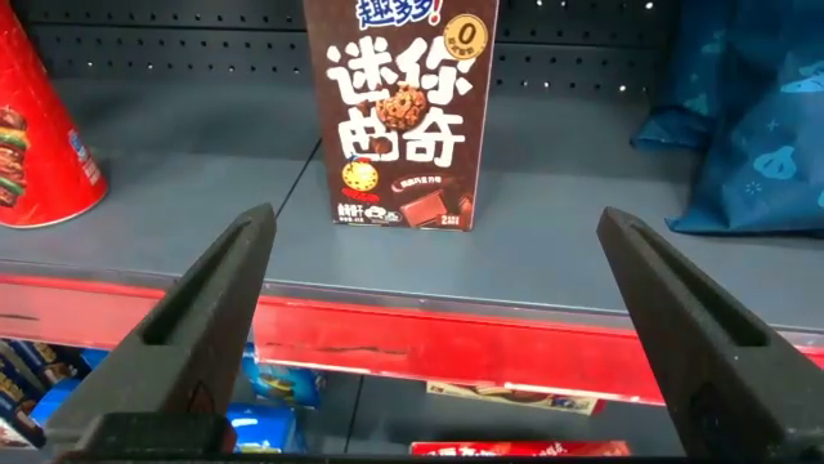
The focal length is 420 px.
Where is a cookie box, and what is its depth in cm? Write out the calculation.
Location: (402, 116)
Opposite edges: (321, 115), (484, 115)
Size in the image = 484 − 321 = 163 px
Real size ≈ 8.8 cm
Depth = focal length × real size / size in the image = 420 × 8.8 / 163 = 22.7 cm
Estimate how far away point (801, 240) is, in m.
0.269
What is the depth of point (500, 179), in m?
0.321
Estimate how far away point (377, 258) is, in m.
0.255
